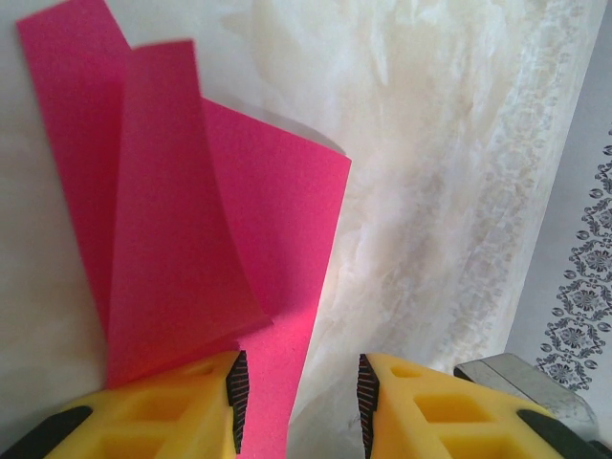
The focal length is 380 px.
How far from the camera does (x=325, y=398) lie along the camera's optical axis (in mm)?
143

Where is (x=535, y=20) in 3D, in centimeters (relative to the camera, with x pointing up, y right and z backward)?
(12.9, 14.4, -22.7)

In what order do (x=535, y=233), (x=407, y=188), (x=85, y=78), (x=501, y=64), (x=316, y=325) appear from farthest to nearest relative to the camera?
(x=535, y=233), (x=501, y=64), (x=407, y=188), (x=316, y=325), (x=85, y=78)

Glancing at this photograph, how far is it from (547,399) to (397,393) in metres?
0.076

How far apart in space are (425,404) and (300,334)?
50 mm

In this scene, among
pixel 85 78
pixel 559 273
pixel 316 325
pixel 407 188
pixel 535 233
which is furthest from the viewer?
pixel 559 273

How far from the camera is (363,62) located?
0.350 ft

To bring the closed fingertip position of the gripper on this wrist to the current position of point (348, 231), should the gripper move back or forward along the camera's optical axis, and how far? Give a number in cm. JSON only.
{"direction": "forward", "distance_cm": 3.0}

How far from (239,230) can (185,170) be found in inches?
0.77

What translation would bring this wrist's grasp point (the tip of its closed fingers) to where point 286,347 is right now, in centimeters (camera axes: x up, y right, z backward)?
(0.0, -0.5, -1.7)

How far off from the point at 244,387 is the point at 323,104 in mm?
75

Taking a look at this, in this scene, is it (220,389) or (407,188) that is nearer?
(220,389)

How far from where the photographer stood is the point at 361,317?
14.9 centimetres

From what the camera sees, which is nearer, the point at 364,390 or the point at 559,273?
the point at 364,390

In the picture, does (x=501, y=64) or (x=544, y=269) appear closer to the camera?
(x=501, y=64)

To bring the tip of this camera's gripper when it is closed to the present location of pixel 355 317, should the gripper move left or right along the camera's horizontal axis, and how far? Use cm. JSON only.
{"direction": "right", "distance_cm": 2.0}

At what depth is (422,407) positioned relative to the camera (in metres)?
0.071

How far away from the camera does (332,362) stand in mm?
139

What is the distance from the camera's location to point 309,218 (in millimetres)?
103

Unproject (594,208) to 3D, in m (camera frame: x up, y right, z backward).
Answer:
(0.033, 0.410, -0.517)

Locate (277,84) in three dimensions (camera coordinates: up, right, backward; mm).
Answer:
(33, -5, -84)

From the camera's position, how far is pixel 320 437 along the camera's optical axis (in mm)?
148

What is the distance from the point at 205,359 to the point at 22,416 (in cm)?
3.4

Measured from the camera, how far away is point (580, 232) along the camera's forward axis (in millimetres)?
528

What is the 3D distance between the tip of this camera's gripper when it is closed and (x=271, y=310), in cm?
1.7

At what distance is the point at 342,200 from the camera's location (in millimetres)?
117

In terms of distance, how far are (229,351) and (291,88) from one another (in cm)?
6.4
